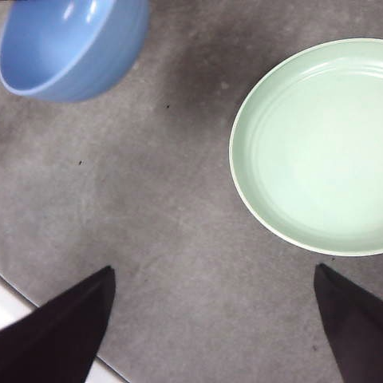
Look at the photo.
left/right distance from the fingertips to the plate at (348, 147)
119 mm right
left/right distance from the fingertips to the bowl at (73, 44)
120 mm left
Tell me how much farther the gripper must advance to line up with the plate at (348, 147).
~210 mm
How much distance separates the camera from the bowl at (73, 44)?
~308 mm
